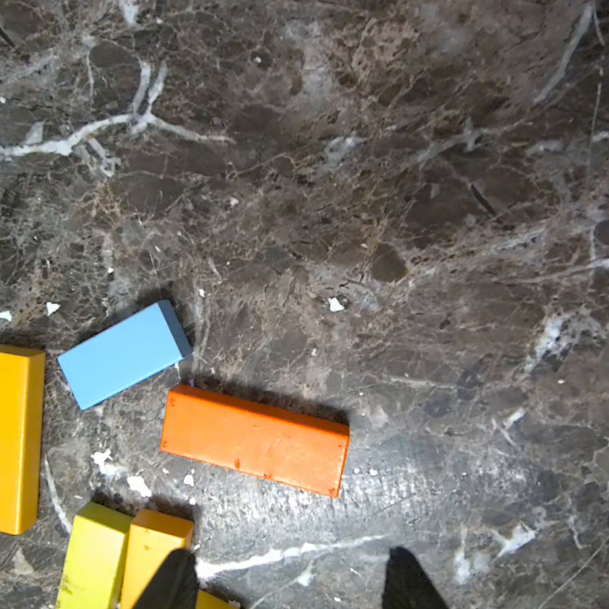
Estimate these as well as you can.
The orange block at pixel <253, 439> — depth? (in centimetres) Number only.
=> 21.3
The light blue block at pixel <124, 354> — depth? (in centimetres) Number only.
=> 21.7
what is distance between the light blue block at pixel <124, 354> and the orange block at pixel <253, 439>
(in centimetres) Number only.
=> 7.2
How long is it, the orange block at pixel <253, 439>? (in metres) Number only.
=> 0.087
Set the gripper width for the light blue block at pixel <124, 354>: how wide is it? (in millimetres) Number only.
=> 28
